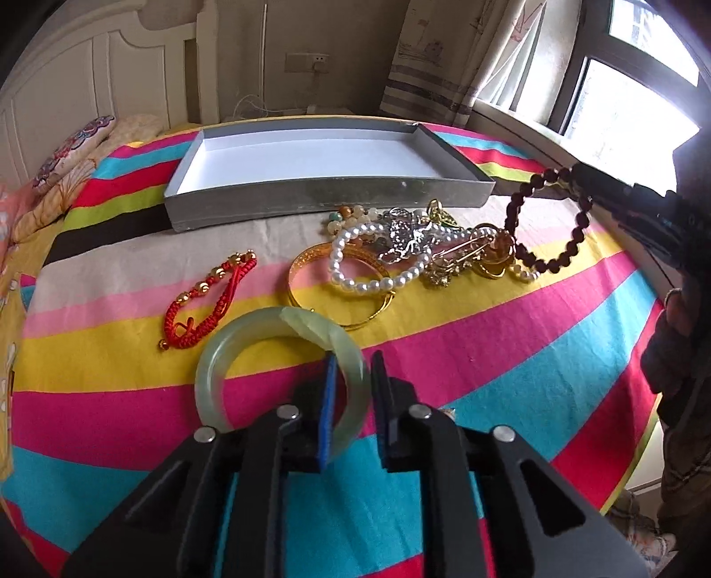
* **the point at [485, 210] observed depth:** 9.9 in.
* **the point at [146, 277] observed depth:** 5.8 in.
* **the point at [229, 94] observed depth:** 29.6 in.
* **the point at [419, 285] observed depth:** 6.8 in.
